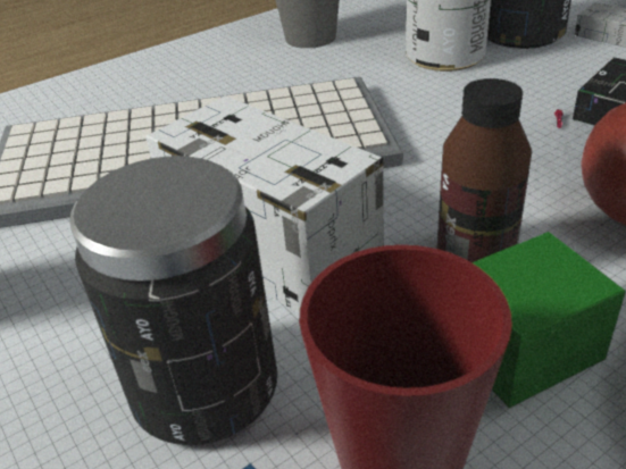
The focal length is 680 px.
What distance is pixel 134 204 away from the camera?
27.4cm

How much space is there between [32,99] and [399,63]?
1.118 ft

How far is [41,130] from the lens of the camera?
54.6cm

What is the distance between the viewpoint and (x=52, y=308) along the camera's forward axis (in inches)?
15.98

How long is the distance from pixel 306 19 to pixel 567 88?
251mm

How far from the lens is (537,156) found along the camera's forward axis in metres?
0.500

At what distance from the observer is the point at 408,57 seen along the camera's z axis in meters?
0.636

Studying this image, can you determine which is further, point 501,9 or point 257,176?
point 501,9

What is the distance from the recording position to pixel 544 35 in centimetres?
63.4

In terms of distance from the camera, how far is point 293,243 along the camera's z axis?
1.160 ft

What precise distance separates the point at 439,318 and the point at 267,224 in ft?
0.376

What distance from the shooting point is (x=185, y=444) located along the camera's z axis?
1.039ft

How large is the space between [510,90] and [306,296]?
167 millimetres

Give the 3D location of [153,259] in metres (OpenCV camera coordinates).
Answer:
(-0.058, 0.009, 0.251)

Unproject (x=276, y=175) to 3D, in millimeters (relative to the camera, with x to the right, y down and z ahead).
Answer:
(-19, -31, 361)
